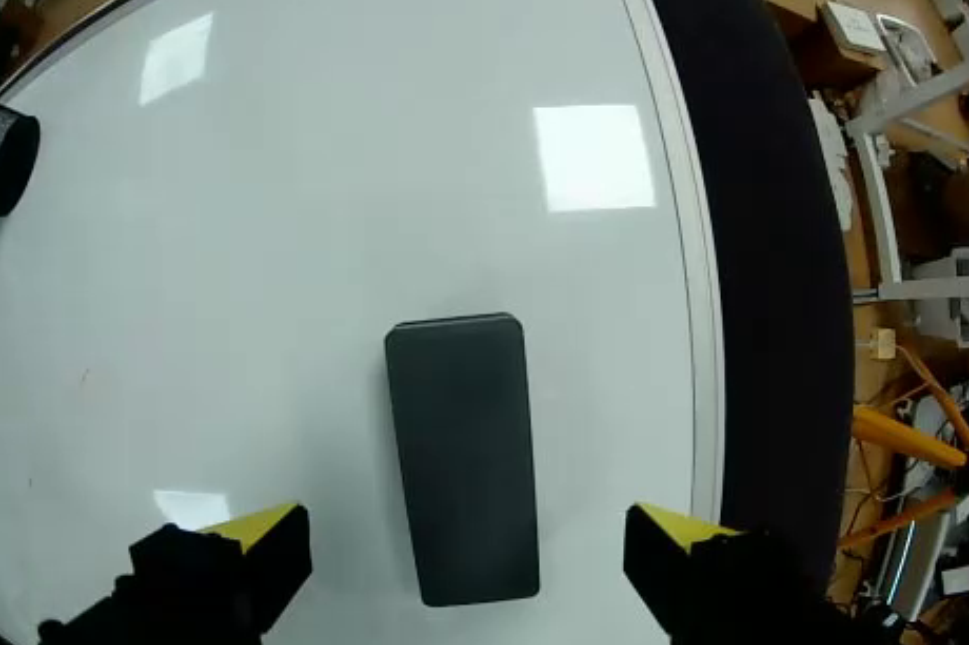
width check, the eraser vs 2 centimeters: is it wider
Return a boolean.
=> true
